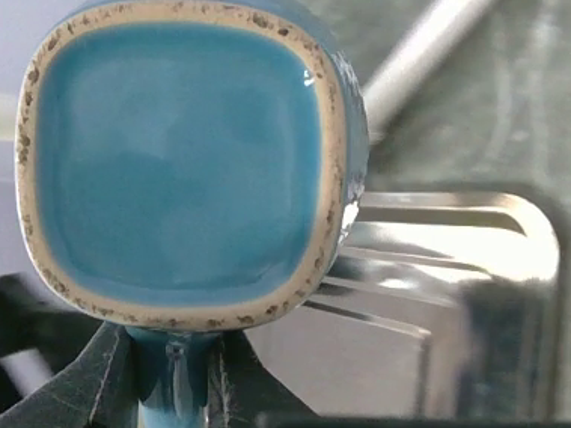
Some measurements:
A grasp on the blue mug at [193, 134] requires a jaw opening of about 0.054m.
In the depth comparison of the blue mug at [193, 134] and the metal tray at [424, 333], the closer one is the blue mug.
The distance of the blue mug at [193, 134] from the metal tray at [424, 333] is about 0.347m.
